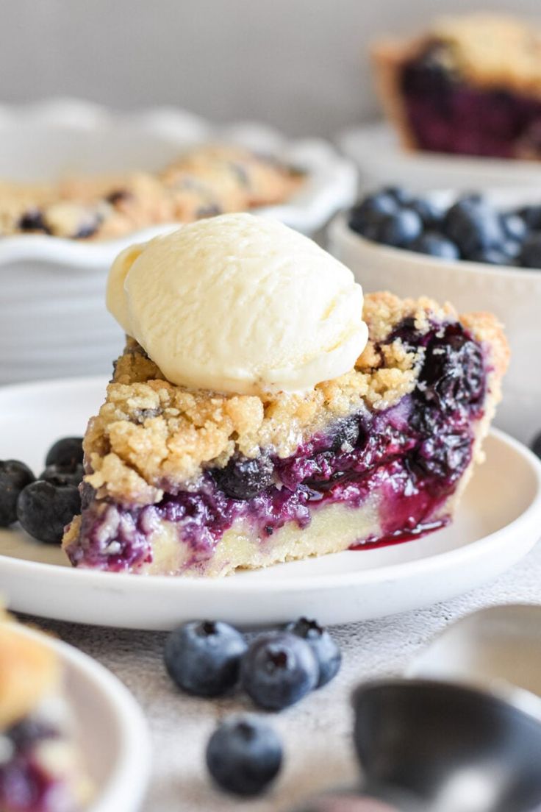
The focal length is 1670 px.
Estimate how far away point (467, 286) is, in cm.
47.2
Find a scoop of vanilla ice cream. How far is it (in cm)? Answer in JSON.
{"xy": [238, 306], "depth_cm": 38.3}
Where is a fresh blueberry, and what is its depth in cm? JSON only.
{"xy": [204, 657], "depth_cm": 33.6}
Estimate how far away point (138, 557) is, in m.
0.372
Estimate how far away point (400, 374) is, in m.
0.406
